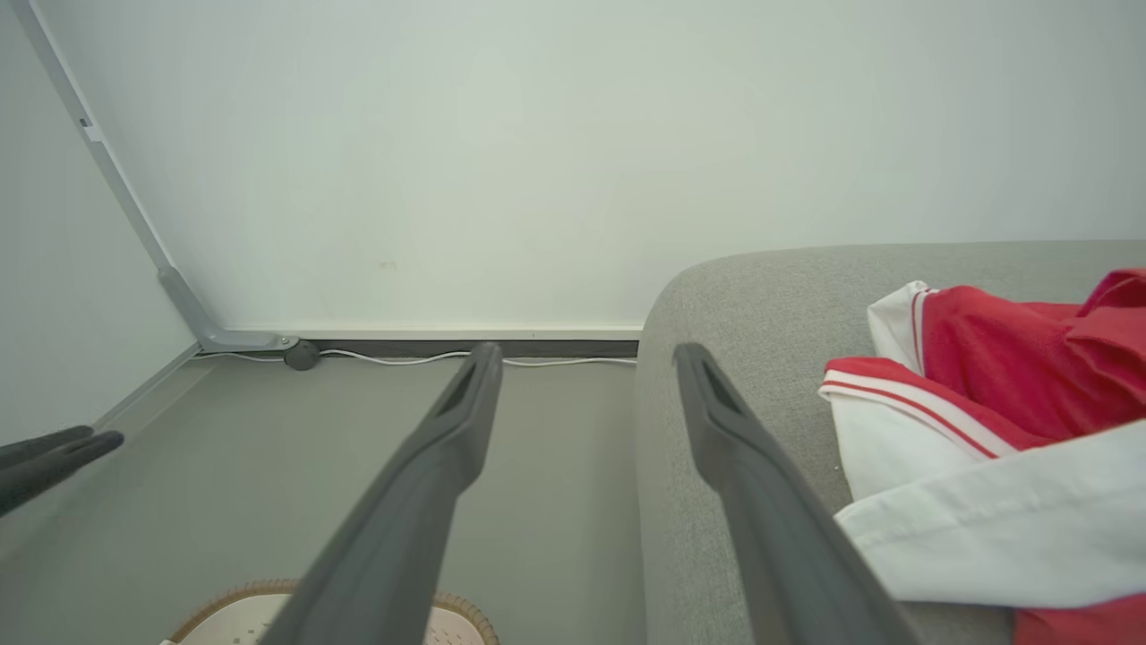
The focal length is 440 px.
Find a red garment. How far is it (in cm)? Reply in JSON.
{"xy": [1044, 359], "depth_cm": 15.4}
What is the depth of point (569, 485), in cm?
59.6
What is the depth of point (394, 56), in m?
0.581
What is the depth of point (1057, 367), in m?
0.151
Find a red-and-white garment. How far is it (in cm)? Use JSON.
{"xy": [988, 415], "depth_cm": 16.5}
